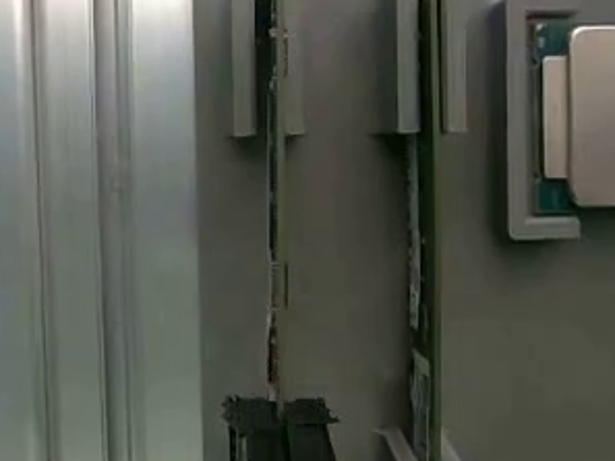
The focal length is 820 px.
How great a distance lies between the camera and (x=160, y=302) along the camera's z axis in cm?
20.7

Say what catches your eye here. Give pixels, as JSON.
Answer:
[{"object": "ram", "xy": [274, 185]}]

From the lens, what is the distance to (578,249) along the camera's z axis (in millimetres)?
209

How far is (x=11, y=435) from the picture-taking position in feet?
0.687

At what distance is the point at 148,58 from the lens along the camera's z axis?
0.657 ft

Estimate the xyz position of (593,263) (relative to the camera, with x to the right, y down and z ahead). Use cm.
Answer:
(7.1, 0.8, 21.0)

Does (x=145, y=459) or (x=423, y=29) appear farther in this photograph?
(x=145, y=459)

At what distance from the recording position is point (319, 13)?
197 millimetres

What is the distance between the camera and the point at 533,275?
0.209 meters

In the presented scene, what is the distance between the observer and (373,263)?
20.4cm

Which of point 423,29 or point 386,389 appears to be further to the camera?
point 386,389

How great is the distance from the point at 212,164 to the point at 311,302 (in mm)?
42

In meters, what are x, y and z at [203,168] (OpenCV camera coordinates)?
(-0.026, -0.015, 0.200)

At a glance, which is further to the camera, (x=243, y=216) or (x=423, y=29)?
(x=243, y=216)

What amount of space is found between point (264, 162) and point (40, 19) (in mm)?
68

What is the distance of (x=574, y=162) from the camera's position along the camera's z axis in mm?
194

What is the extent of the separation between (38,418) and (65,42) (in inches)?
3.82

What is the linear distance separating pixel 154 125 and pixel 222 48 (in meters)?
0.026
